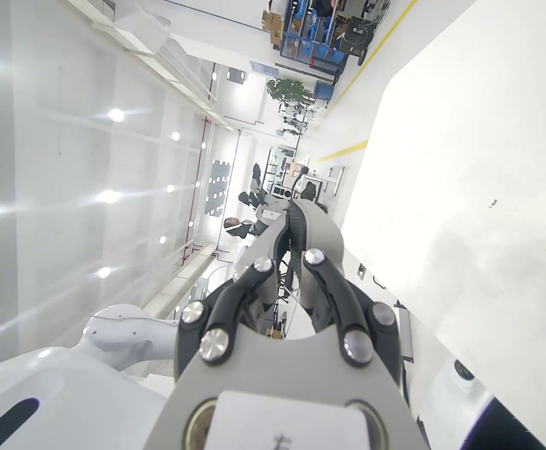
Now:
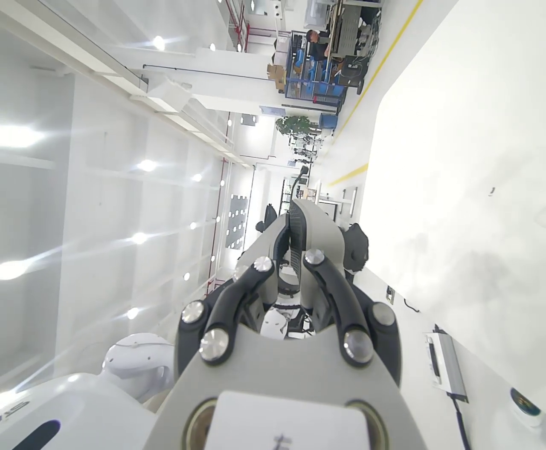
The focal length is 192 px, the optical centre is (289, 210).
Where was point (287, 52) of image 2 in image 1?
[286, 0]
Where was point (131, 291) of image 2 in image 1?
[101, 251]
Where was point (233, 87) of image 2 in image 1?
[220, 32]
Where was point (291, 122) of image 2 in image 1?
[284, 86]
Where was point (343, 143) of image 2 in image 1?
[336, 118]
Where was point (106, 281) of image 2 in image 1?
[72, 239]
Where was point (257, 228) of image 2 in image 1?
[239, 198]
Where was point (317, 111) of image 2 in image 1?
[313, 77]
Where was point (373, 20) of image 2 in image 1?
out of view
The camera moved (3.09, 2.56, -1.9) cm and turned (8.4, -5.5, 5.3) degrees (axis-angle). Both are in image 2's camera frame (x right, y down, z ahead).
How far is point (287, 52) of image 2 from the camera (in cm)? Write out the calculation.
Same point in image 1: (286, 0)
Lens distortion: small
With the camera's turn undone = (286, 0) rotated by (-8.4, 5.5, -5.3) degrees = (288, 54)
Disparity in y = 54 - 52 = 2 px, too small to triangulate
Estimated depth ≈ 402.9 cm
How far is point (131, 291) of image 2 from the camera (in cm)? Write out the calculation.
Same point in image 1: (101, 251)
Lens distortion: small
With the camera's turn undone = (101, 251) rotated by (-8.4, 5.5, -5.3) degrees = (132, 293)
Disparity in y = 293 - 291 = 2 px, too small to triangulate
Estimated depth ≈ 447.5 cm
